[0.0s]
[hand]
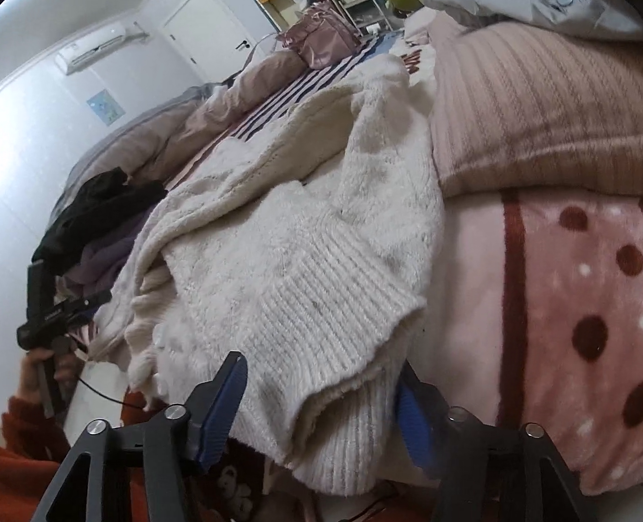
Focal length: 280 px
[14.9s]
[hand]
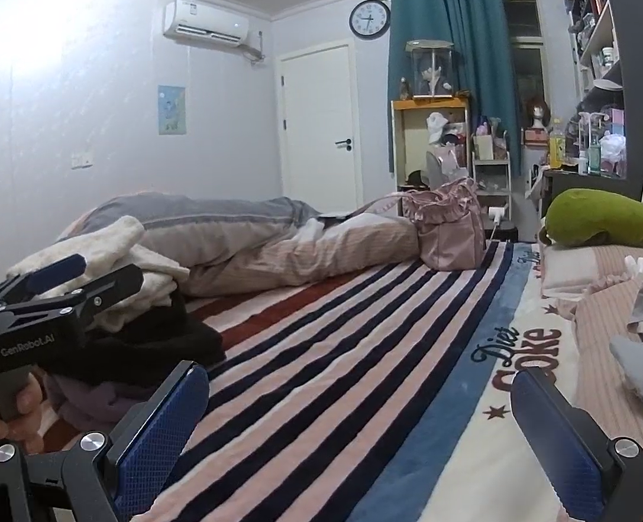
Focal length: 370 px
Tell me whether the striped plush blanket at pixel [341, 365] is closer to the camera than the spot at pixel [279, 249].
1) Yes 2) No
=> 1)
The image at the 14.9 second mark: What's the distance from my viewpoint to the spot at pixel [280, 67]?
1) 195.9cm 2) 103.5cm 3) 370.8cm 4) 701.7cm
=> 3)
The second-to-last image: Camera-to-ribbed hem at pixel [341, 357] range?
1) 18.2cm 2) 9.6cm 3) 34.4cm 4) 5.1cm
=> 2)
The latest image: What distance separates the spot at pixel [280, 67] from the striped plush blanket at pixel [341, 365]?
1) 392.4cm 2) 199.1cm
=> 1)
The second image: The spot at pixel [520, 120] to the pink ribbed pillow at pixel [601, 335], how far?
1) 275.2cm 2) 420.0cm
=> 1)
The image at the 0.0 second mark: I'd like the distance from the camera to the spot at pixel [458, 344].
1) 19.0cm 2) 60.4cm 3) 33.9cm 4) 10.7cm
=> 4)
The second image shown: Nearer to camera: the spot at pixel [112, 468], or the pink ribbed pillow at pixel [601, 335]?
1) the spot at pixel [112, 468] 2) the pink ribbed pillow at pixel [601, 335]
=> 1)
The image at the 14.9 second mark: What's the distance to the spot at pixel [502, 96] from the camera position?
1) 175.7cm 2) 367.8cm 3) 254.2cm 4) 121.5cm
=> 3)
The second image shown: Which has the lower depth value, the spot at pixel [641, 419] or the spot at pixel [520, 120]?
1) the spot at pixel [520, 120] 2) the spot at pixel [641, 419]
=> 2)
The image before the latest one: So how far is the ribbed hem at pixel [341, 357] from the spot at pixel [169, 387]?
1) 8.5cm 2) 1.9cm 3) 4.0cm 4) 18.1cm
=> 4)
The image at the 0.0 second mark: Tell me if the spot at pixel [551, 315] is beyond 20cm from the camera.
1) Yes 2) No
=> 2)
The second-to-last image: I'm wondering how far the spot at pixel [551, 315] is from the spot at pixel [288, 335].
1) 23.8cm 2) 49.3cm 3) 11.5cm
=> 3)
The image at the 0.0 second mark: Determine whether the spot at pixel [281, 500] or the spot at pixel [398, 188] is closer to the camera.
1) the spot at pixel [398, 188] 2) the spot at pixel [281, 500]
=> 1)
